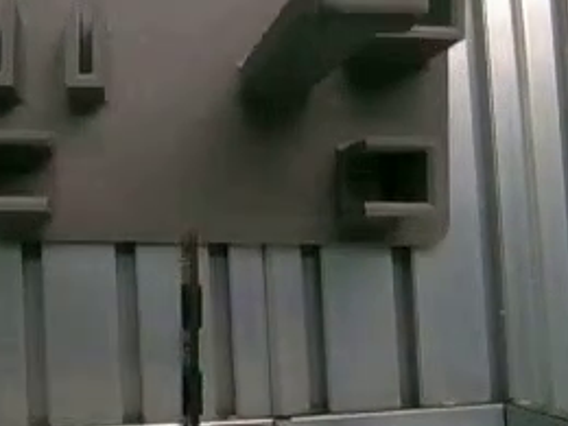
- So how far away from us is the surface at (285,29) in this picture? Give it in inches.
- I'd say 11.3 inches.
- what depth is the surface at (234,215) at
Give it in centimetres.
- It's 36.8 centimetres away.
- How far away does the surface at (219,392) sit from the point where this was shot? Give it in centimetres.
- Its depth is about 36.7 centimetres.
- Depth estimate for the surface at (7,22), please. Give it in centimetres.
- Maybe 33.1 centimetres.
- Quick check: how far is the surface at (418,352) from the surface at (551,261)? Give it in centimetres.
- ~7.2 centimetres
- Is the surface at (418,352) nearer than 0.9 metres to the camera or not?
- yes
